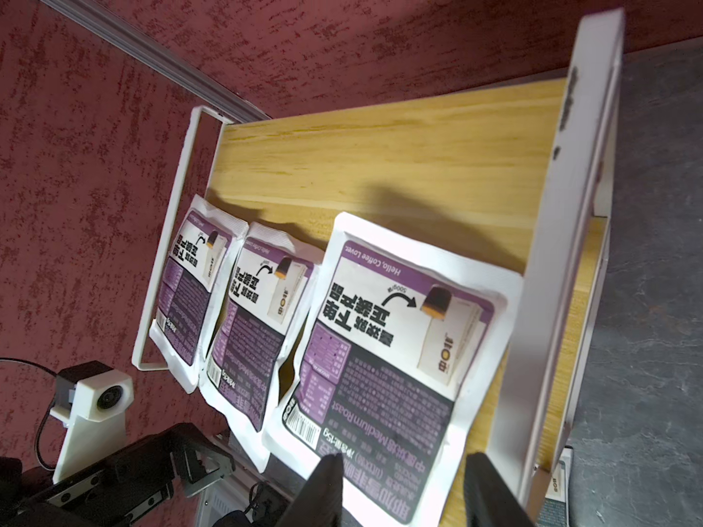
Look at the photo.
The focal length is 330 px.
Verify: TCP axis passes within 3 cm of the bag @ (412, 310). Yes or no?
yes

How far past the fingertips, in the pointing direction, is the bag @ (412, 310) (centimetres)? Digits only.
6.4

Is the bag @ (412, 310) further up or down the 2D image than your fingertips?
up

